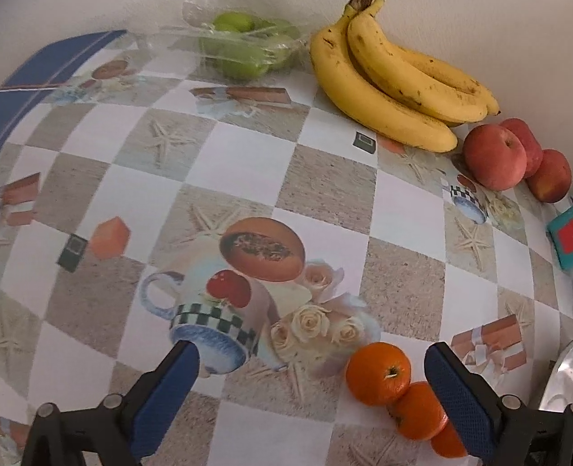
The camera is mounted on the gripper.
the spot at pixel (233, 84)/the spot at pixel (318, 441) farther from lens: The spot at pixel (233, 84).
range the spot at pixel (133, 327) to the spot at pixel (233, 84): 0.226 m.
the spot at pixel (204, 146) depth estimate: 0.195 m.
the spot at pixel (266, 282) range from camera: 0.161 m.
sensor-to-spot at pixel (445, 64) distance: 0.216 m.
3D dist the spot at pixel (266, 282) to the spot at pixel (445, 64): 0.279 m.
real distance the spot at pixel (401, 60) to the spot at pixel (204, 146): 0.181 m.
